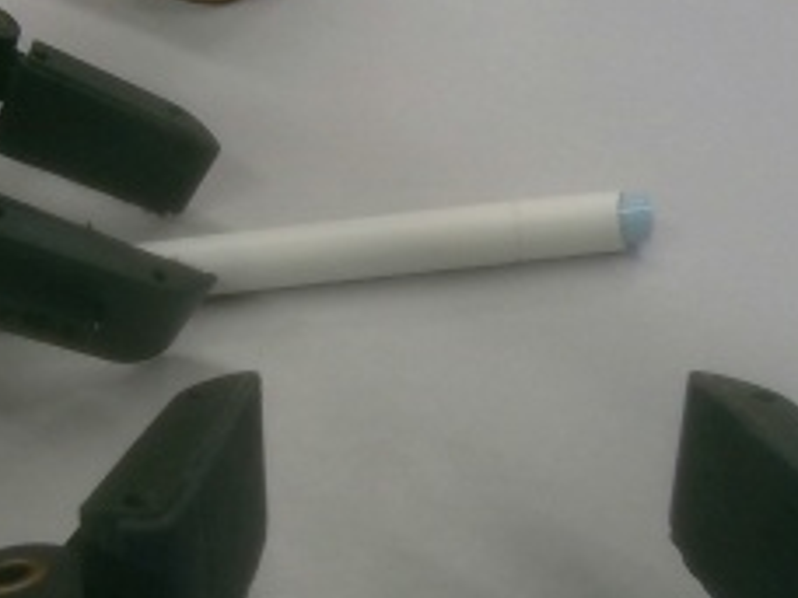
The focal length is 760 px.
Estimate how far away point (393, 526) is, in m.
0.132
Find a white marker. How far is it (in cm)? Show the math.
Position in the image: (593, 225)
Endpoints: (397, 215), (403, 274)
Size in pixels = √((403 − 397)² + (274 − 215)²) = 59 px
Actual size ≈ 1.3 cm
Depth = focal length × actual size ÷ size in pixels = 760 × 1.3 ÷ 59 = 16.7 cm
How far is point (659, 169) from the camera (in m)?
0.183
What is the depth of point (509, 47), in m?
0.217
